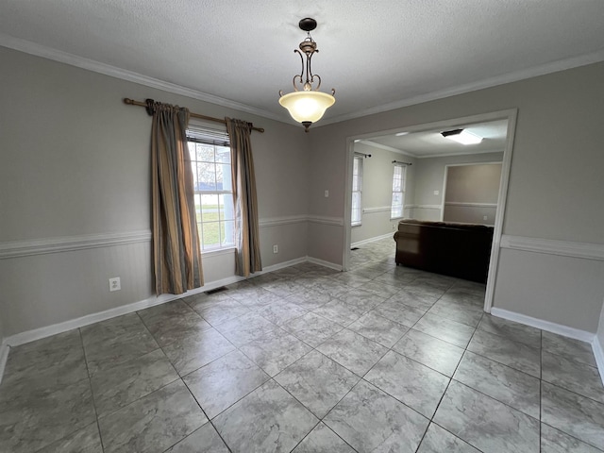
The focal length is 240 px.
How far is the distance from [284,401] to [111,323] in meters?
2.02

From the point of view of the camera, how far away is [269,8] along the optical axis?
157 centimetres

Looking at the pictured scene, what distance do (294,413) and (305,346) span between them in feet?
2.09

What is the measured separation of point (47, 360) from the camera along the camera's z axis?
1.91 meters

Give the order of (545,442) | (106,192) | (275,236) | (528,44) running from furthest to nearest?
1. (275,236)
2. (106,192)
3. (528,44)
4. (545,442)

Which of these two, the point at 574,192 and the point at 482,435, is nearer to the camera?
the point at 482,435

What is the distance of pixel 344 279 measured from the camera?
12.1 feet

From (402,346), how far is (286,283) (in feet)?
5.94

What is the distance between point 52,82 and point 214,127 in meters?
1.46

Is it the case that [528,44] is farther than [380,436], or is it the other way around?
[528,44]

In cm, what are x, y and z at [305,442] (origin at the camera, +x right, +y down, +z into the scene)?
(2, 116, 131)

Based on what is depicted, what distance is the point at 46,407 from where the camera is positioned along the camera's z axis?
1.50m

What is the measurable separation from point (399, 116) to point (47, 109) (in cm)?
371

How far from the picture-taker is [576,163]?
2.18 m

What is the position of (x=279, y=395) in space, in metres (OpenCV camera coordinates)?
(-0.15, 1.12, 1.60)

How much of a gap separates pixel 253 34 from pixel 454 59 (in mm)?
1767

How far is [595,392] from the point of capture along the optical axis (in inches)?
65.1

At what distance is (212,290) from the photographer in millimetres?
3270

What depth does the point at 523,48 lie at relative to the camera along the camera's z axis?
78.2 inches

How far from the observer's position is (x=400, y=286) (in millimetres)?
3430

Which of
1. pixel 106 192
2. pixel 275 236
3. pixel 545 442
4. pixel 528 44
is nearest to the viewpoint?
pixel 545 442

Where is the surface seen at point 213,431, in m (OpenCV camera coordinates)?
(-0.50, 1.15, 1.36)

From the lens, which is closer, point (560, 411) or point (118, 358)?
point (560, 411)
